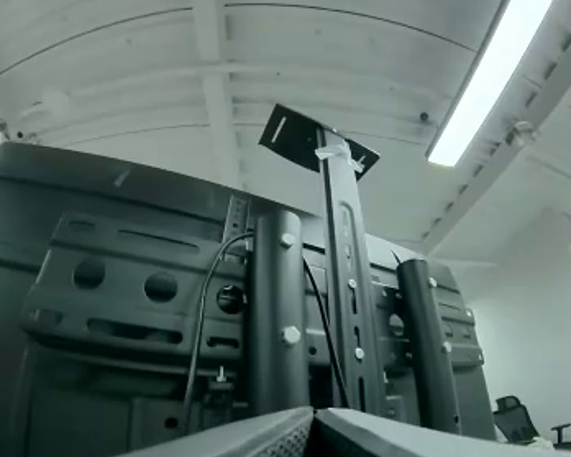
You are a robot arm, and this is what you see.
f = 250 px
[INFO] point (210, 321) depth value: 0.21 m
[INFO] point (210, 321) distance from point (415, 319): 0.25 m
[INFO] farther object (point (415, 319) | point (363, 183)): point (363, 183)
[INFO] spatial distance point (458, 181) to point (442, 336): 2.22 m
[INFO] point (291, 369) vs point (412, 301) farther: point (412, 301)
